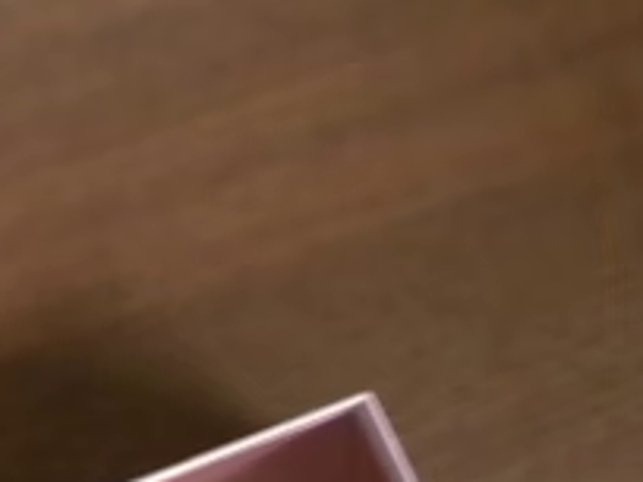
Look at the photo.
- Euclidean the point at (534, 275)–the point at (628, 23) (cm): 12
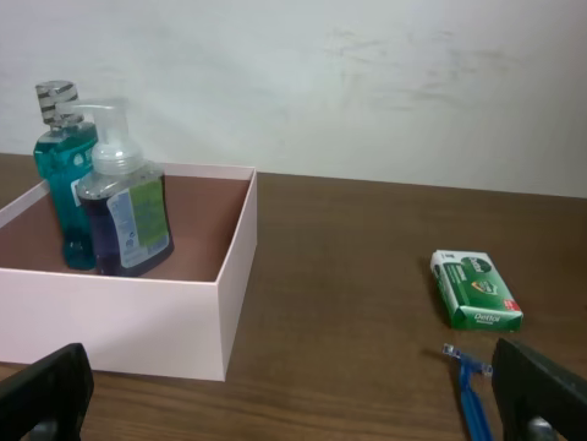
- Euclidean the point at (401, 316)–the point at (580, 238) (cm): 30
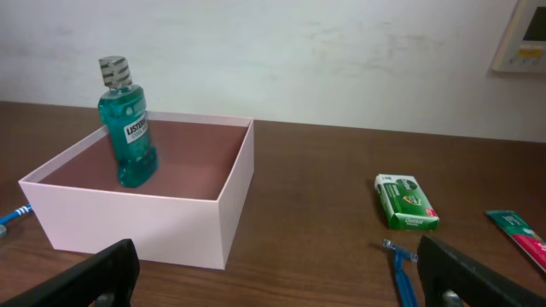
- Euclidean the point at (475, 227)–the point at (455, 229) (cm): 3
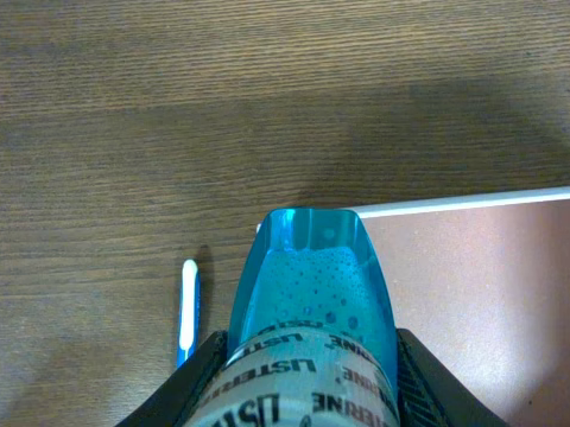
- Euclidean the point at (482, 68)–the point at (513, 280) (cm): 12
